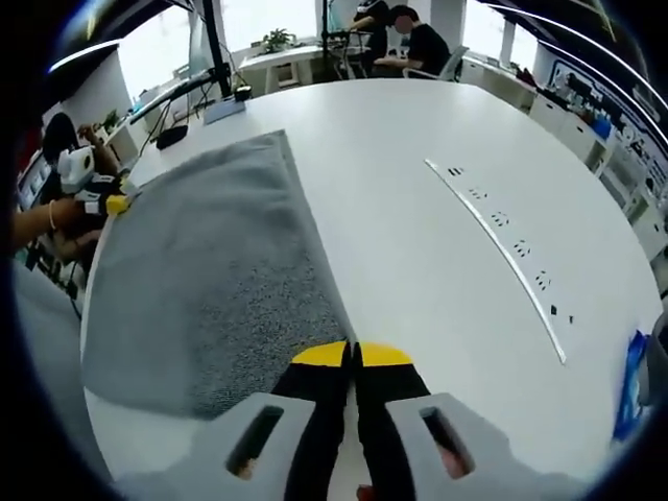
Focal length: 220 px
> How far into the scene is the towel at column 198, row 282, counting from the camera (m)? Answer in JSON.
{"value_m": 0.152}
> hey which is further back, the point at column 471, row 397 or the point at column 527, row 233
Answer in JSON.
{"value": "point at column 527, row 233"}
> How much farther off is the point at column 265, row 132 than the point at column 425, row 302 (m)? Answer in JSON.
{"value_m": 0.170}
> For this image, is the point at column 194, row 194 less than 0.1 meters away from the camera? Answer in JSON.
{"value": false}
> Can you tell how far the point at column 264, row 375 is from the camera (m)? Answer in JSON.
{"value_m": 0.110}
